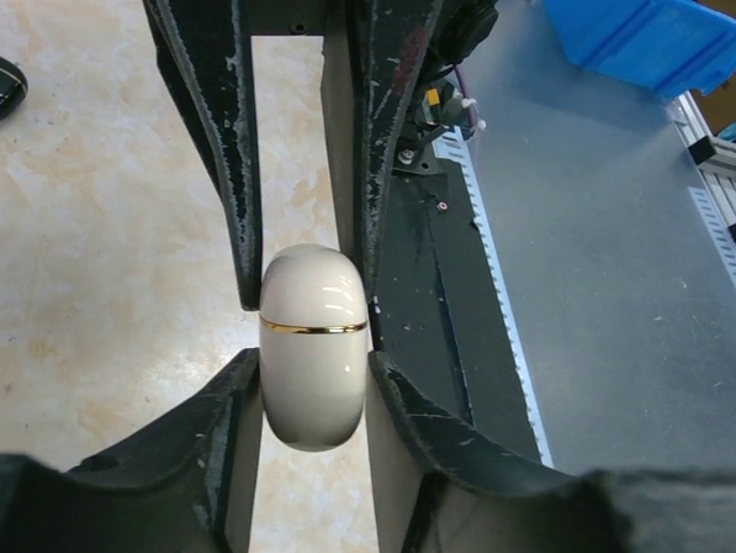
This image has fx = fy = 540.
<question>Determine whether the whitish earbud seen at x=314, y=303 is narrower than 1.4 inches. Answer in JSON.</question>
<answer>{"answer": true}</answer>
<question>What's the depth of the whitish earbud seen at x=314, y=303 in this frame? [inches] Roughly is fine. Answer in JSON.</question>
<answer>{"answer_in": 4}</answer>
